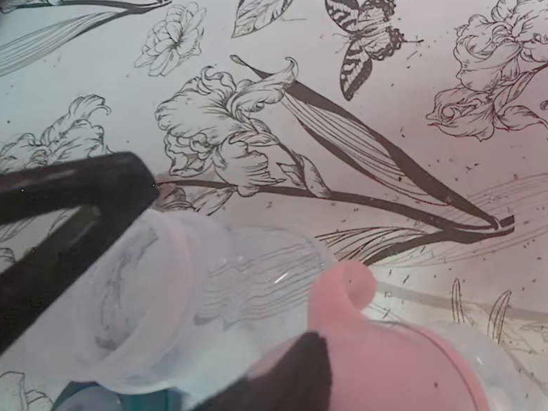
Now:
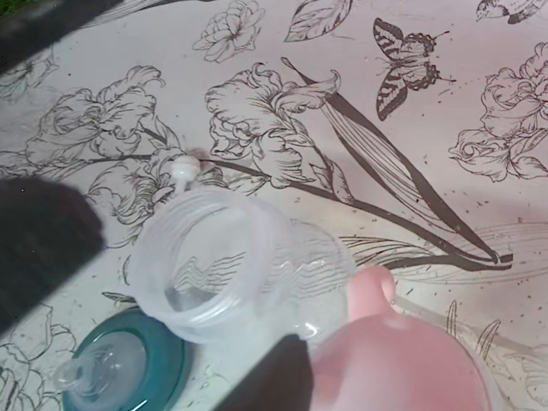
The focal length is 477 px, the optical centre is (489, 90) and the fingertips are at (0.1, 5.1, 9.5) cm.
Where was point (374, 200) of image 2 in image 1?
[353, 188]
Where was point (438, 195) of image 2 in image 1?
[422, 168]
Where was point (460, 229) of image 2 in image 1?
[451, 199]
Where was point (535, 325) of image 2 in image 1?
out of view
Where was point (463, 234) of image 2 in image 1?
[455, 204]
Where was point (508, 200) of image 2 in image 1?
[500, 157]
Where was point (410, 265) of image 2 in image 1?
[402, 251]
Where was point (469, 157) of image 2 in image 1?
[450, 119]
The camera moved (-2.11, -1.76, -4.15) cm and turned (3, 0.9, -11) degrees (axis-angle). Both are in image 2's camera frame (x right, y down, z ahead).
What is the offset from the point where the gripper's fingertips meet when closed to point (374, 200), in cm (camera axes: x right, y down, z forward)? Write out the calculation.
Same point in image 1: (353, 188)
Lens distortion: small
Corrected for the turn = (353, 188) rotated by (-3, -0.9, 11) degrees = (324, 186)
Shift in x = 324 − 374 = -50 px
Pixels from centre = 324 − 489 = -165 px
Depth = (focal length × move right − pixels from centre × move ahead) / shift = (477 × (-2.11) − (-165) × (-4.15)) / (-50) = (-1006.47 − 684.75) / (-50) = -1691.22 / (-50) = 33.8 cm
Right of the camera ≈ -8.2 cm
Down from the camera ≈ 7.3 cm
Offset = (right, down, depth) − fingertips = (-8.2, 7.3, 33.8) − (0.1, 5.1, 9.5) = (-8.3, 2.2, 24.3) cm
If I closed now, would that point be between the fingertips? no
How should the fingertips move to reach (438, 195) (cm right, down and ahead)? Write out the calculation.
Same point in image 1: (422, 168)
Lens distortion: small
Corrected for the turn = (422, 168) rotated by (-3, -0.9, 11) degrees = (397, 179)
Shift in x = 397 − 438 = -41 px
Pixels from centre = 397 − 489 = -92 px
Depth = (focal length × move right − pixels from centre × move ahead) / shift = (477 × (-2.11) − (-92) × (-4.15)) / (-41) = (-1006.47 − 381.8) / (-41) = -1388.27 / (-41) = 33.9 cm
Right of the camera ≈ -3.6 cm
Down from the camera ≈ 6.9 cm
Offset = (right, down, depth) − fingertips = (-3.6, 6.9, 33.9) − (0.1, 5.1, 9.5) = (-3.7, 1.8, 24.4) cm
If I closed now, would that point be between the fingertips? no
